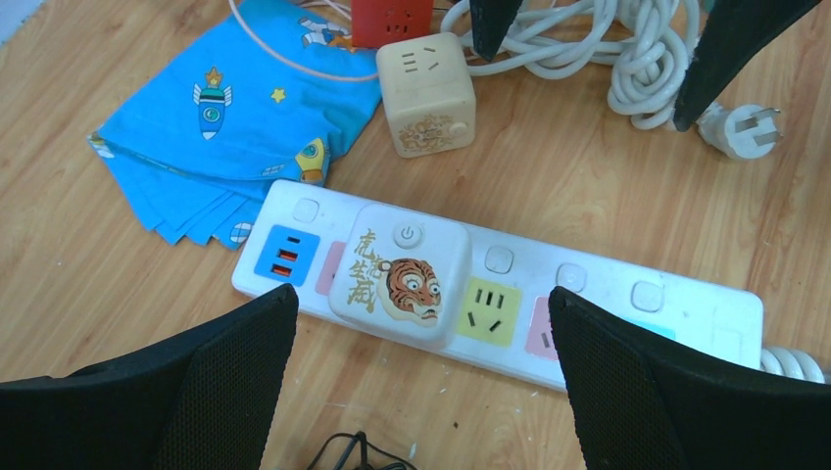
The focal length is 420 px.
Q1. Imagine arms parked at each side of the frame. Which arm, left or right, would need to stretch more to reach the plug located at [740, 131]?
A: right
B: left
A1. B: left

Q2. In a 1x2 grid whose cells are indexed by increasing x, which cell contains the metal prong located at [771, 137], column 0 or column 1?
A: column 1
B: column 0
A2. A: column 1

